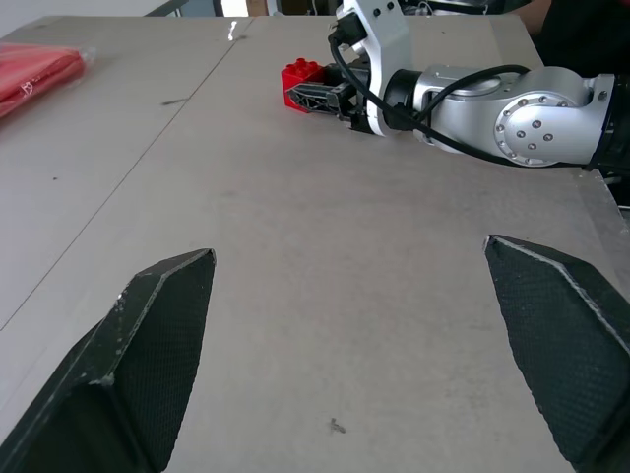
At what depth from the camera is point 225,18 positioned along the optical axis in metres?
0.62

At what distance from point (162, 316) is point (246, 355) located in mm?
153

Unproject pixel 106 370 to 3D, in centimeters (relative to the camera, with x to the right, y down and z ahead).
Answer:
(-3.1, 2.0, 5.7)

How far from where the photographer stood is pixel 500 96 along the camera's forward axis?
26.3 cm

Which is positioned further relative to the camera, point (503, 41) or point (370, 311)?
point (503, 41)

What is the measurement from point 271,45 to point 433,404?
49.7 cm

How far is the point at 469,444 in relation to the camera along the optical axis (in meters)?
0.18

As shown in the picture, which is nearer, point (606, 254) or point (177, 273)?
point (177, 273)

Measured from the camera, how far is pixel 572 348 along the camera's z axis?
6.8 cm

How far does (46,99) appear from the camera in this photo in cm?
46.4

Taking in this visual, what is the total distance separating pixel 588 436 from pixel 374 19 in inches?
11.51

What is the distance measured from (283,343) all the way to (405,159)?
0.631 feet

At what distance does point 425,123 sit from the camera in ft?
0.99

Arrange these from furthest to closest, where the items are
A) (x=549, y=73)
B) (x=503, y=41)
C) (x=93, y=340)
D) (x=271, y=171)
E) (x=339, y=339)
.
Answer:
(x=503, y=41), (x=271, y=171), (x=549, y=73), (x=339, y=339), (x=93, y=340)

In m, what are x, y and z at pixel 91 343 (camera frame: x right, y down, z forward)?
(-0.035, 0.017, 0.061)

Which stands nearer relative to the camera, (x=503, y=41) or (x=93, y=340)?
(x=93, y=340)

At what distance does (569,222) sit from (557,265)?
236 mm

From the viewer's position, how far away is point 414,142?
0.35 metres

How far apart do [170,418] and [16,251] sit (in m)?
0.29

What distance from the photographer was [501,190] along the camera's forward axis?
11.63 inches

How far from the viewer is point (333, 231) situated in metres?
0.28

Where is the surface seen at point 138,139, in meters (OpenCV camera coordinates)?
(-0.175, -0.097, 0.386)

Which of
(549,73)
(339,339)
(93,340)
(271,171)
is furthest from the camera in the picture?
(271,171)
